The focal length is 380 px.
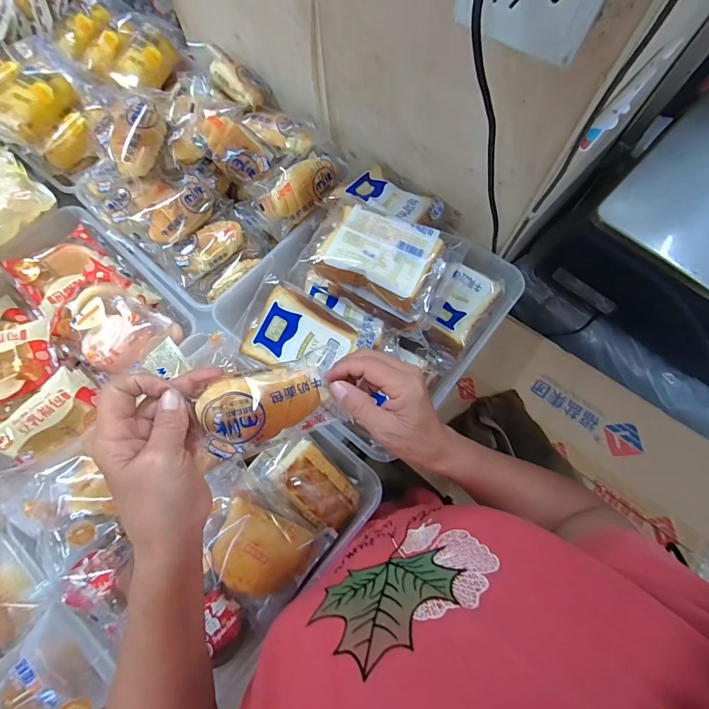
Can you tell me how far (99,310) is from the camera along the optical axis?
0.458 metres

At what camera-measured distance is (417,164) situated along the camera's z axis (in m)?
0.447

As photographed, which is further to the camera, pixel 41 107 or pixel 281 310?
pixel 41 107

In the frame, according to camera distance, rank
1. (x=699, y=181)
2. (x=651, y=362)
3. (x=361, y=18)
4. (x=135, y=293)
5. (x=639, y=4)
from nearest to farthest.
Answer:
(x=639, y=4)
(x=361, y=18)
(x=699, y=181)
(x=651, y=362)
(x=135, y=293)

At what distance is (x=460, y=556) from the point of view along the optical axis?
26.9cm

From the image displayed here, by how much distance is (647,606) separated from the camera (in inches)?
7.54

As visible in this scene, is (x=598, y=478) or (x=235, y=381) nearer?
(x=235, y=381)

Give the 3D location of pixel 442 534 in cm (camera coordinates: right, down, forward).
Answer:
(7.0, 14.3, 29.9)

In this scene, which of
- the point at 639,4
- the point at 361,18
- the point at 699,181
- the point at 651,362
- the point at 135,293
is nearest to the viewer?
the point at 639,4

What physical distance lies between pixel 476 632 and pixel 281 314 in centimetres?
29.8

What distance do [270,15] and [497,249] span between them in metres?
0.360

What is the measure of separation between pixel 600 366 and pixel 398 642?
1.446 ft

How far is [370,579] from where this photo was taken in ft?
0.956

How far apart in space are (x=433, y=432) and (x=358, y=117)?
0.384m

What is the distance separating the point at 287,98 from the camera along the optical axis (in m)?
0.498

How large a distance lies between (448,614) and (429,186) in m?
0.430

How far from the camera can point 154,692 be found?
0.229m

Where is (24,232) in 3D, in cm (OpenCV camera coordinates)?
(-41.0, -15.2, 46.9)

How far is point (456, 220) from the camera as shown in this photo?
45.9 centimetres

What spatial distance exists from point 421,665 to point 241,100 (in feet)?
1.956

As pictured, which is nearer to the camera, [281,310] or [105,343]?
[281,310]

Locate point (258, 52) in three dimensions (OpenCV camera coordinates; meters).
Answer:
(-0.119, -0.374, 0.467)

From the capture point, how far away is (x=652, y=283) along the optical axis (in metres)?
0.407
